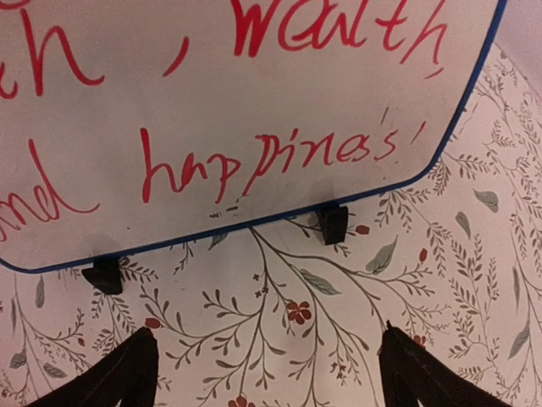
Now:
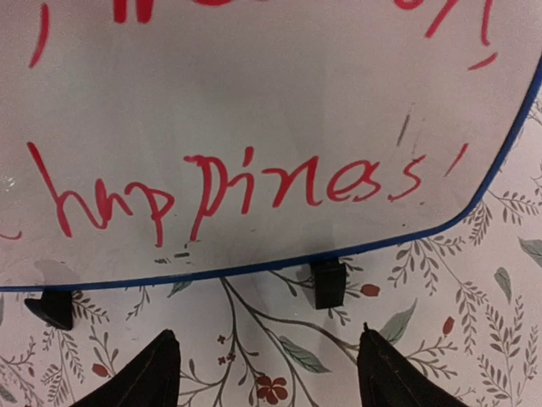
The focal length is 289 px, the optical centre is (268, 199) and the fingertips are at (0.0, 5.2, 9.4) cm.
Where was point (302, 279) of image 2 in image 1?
[312, 224]
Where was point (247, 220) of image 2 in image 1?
[284, 178]
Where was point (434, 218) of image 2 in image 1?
[405, 173]
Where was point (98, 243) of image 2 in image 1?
[168, 206]
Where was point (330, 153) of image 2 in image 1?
[341, 130]
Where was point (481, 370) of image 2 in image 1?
[453, 290]
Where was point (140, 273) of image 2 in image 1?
[193, 229]
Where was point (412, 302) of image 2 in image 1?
[394, 238]
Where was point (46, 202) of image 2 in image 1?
[137, 174]
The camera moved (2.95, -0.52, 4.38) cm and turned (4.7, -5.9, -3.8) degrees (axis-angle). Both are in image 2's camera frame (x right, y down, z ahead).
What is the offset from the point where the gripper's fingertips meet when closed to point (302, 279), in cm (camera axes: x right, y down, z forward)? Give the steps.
Same point in image 1: (312, 224)
Lens distortion: small
Without the rotation = (312, 224) rotated by (-4.7, 5.9, 3.8) degrees = (341, 253)
Disparity in x = 341 - 302 = 39 px
Pixels from centre = 341 - 268 = 73 px
Depth = (focal length * move right - pixels from centre * move ahead) / disparity = (289 * 2.95 - 73 * 4.38) / 39 = (852.55 - 319.74) / 39 = 532.81 / 39 = 13.7 cm
Right of the camera = (x - centre x) * depth / focal length = (302 - 268) * 13.7 / 289 = 1.6 cm
Down from the camera = (y - centre y) * depth / focal length = (279 - 199) * 13.7 / 289 = 3.8 cm
From the fingertips = (right, down, depth) - fingertips = (1.6, 3.8, 13.7) - (0.0, 5.2, 9.4) = (1.6, -1.4, 4.3) cm
If I closed now, would that point be between the fingertips? no
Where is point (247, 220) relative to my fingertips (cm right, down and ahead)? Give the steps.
Same point in image 1: (284, 178)
Lens distortion: small
Without the rotation = (284, 178) rotated by (-4.7, 5.9, 3.8) degrees = (315, 204)
Disparity in x = 315 - 247 = 68 px
Pixels from centre = 315 - 268 = 47 px
Depth = (focal length * move right - pixels from centre * move ahead) / disparity = (289 * 2.95 - 47 * 4.38) / 68 = (852.55 - 205.86) / 68 = 646.69 / 68 = 9.5 cm
Right of the camera = (x - centre x) * depth / focal length = (247 - 268) * 9.5 / 289 = -0.7 cm
Down from the camera = (y - centre y) * depth / focal length = (220 - 199) * 9.5 / 289 = 0.7 cm
From the fingertips = (right, down, depth) - fingertips = (-0.7, 0.7, 9.5) - (0.0, 5.2, 9.4) = (-0.7, -4.5, 0.1) cm
If I closed now, would that point be between the fingertips? no
